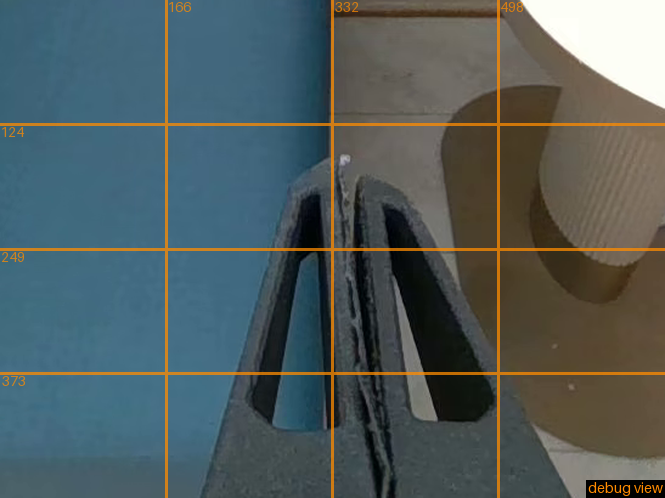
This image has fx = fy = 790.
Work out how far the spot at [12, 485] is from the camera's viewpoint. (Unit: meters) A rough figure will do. ~0.55 m
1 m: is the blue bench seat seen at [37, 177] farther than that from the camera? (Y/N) N
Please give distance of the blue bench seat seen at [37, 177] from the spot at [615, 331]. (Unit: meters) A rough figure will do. ~0.81 m
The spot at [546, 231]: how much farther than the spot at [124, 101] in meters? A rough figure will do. ~0.42 m
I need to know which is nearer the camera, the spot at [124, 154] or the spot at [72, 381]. the spot at [72, 381]
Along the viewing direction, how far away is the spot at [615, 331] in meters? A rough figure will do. ~1.13 m
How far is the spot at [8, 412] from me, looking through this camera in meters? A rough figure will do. ~0.53 m
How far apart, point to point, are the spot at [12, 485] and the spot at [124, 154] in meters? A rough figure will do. ~0.30 m
